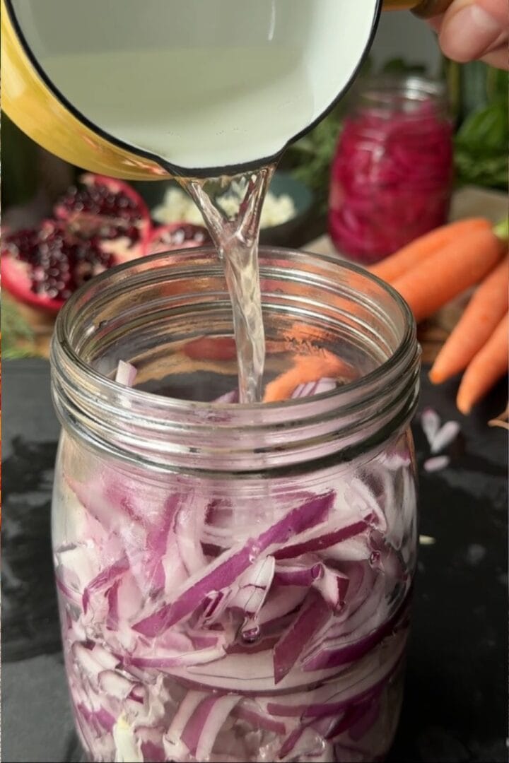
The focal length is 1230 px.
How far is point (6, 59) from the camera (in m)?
0.303
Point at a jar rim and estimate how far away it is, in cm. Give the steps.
Pixel: (219, 414)
Opposite edges: (51, 359), (418, 362)
Size in the image = √((418 - 51)² + (362 - 359)²) = 367 px
Actual size ≈ 9.2 cm
Distance from the camera = focal length · actual size / size in the image = 1230 · 9.2 / 367 = 30.8 cm
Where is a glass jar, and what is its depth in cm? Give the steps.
Pixel: (390, 168)
Opposite edges: (365, 263), (414, 76)
Size in the image = √((414 - 365)² + (263 - 76)²) = 193 px
Actual size ≈ 9.6 cm
Distance from the camera = focal length · actual size / size in the image = 1230 · 9.6 / 193 = 61.2 cm
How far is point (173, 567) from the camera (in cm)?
31.5
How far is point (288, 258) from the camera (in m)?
0.358
